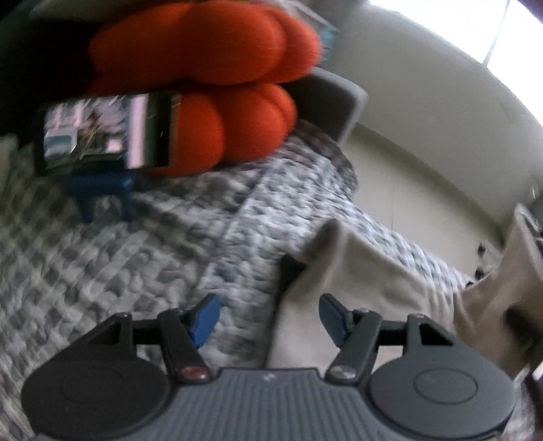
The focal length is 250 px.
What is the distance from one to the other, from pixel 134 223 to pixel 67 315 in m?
0.123

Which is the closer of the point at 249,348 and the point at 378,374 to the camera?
the point at 378,374

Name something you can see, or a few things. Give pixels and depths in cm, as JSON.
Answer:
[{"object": "orange cushion", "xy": [217, 80], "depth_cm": 25.8}, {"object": "grey-and-white quilt", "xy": [142, 244], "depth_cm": 23.3}]

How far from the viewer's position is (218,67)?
0.229 m

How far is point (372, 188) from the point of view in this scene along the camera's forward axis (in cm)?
129.7

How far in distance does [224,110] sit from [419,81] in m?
1.856

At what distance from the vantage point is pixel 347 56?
146.2 centimetres

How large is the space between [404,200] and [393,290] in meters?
1.317

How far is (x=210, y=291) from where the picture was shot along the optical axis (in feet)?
0.688

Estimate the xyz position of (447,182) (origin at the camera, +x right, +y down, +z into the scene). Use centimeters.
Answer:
(148.6, -46.2, 168.3)

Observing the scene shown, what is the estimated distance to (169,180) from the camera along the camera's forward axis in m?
0.291

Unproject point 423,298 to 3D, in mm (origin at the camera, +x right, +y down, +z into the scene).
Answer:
(169, 65, 234)

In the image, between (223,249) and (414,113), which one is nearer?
(223,249)

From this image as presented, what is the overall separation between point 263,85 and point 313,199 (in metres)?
0.207

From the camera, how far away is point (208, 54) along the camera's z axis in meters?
0.210

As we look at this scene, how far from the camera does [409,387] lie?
0.049 meters

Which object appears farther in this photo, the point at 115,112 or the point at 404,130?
the point at 404,130

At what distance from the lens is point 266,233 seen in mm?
261
